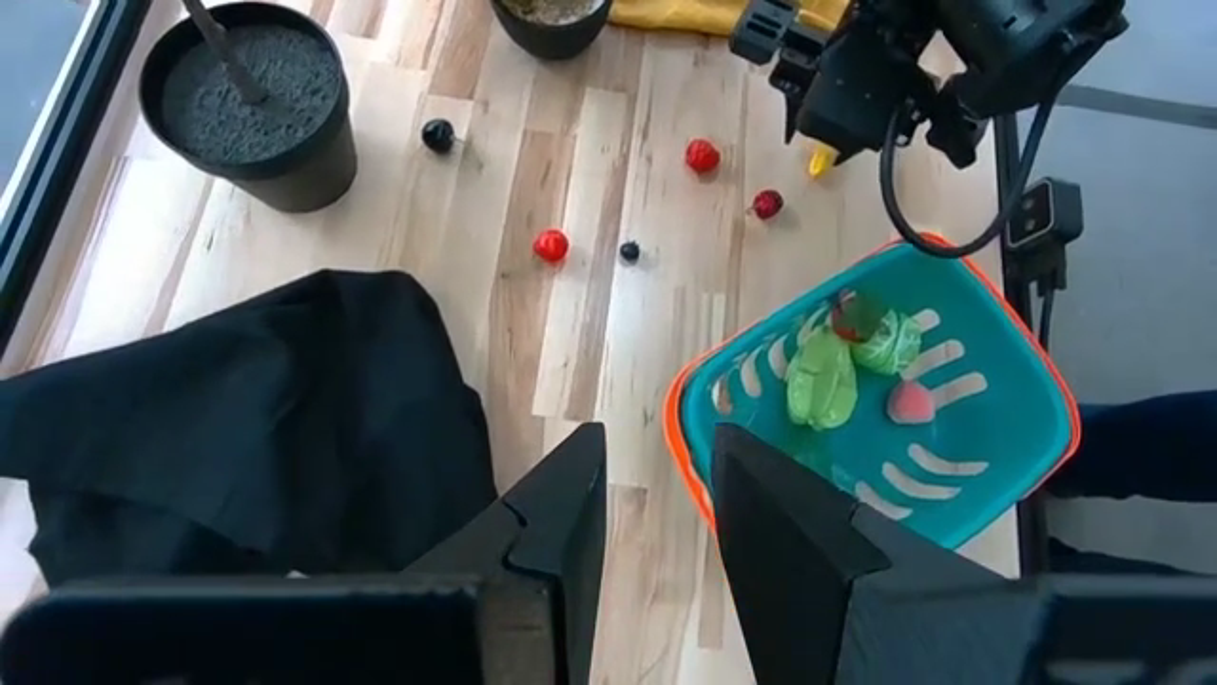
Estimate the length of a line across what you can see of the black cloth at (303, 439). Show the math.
True size ≈ 27.3 cm
Edge pixels: (38, 531), (464, 384)
Apparent size = √((464 - 38)² + (531 - 384)²) = 451 px
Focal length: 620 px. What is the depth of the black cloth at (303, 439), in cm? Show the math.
Distance from the camera = focal length × true size / apparent size = 620 × 27.3 / 451 = 37.5 cm
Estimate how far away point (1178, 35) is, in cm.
171.0
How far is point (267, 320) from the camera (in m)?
0.402
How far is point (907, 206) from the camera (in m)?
0.510
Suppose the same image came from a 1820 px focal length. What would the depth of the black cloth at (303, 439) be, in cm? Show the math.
Distance from the camera = focal length × true size / apparent size = 1820 × 27.3 / 451 = 110.2 cm
